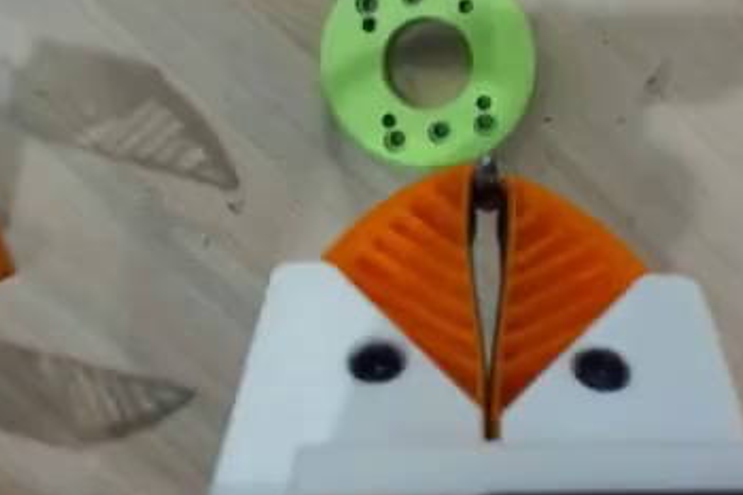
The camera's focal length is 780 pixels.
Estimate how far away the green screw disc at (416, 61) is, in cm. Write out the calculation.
Physical span ≈ 8.7 cm
Edges: (321, 61), (533, 61)
Apparent span = 533 − 321 = 212 px
Depth = focal length × physical span ÷ apparent span = 780 × 8.7 ÷ 212 = 32.0 cm
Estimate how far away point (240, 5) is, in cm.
33.4
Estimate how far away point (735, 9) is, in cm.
33.3
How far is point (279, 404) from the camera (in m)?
0.124
